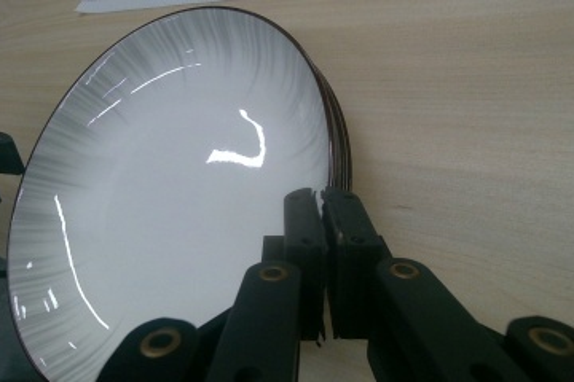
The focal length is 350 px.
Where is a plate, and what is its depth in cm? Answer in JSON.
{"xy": [193, 128], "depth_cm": 19.5}
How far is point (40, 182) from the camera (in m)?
0.194
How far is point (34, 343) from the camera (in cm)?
16.1
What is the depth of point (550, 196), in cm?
12.9
